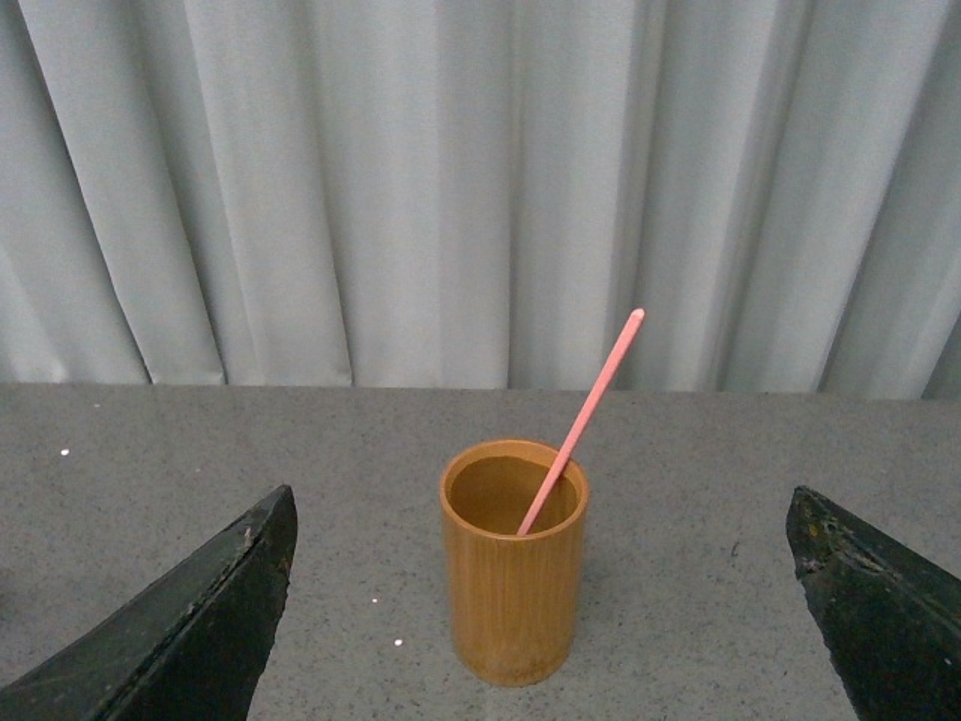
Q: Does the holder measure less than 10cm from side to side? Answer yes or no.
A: yes
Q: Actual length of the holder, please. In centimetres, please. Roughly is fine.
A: 15cm
